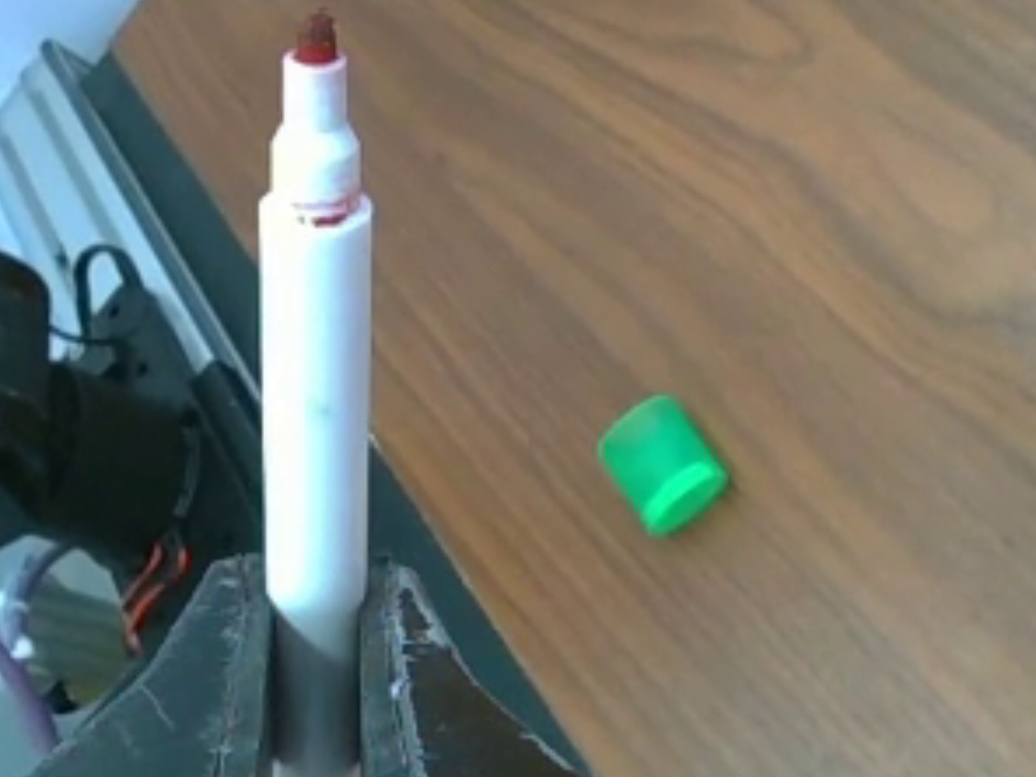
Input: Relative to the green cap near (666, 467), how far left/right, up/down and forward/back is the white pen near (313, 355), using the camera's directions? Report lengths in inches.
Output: 4 left, 1 up, 10 back
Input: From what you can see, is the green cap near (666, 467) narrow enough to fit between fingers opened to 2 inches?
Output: yes
